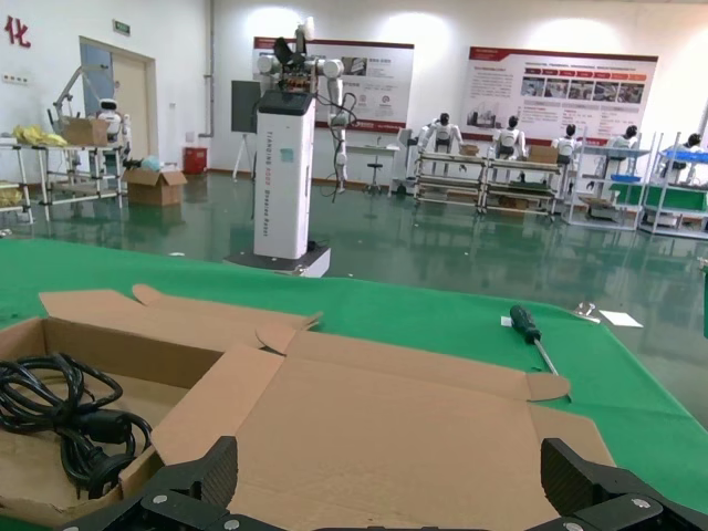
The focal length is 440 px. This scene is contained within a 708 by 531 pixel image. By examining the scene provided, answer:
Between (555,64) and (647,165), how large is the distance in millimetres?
1819

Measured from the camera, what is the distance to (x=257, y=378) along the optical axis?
0.380 meters

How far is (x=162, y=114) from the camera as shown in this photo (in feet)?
20.981

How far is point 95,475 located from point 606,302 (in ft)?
11.508

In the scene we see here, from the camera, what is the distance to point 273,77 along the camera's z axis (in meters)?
2.591

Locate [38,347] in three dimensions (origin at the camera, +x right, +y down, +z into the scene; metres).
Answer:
(-0.345, 0.087, 0.464)

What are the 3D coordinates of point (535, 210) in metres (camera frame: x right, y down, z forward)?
(2.507, -0.801, 6.035)

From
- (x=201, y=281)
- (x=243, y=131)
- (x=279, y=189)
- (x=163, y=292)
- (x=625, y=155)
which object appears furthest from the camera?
(x=243, y=131)

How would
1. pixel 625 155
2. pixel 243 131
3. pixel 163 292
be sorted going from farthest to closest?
pixel 243 131, pixel 625 155, pixel 163 292

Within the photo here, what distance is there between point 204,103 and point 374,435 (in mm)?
7685

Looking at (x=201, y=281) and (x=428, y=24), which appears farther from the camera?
(x=428, y=24)

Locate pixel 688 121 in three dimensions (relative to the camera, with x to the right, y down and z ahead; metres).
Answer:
(4.411, -1.953, 5.689)

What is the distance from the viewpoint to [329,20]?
20.756 feet

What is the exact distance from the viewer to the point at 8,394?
0.372 meters

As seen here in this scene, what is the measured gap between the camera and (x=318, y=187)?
250.98 inches

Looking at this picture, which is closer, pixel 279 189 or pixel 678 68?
pixel 279 189

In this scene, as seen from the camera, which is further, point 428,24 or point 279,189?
point 428,24

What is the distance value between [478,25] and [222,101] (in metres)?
3.995

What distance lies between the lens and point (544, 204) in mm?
5981

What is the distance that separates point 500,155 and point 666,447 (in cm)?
614.1

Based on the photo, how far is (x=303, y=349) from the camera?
0.441 meters

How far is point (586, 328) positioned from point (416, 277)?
2736 millimetres

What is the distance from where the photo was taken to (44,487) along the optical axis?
319mm
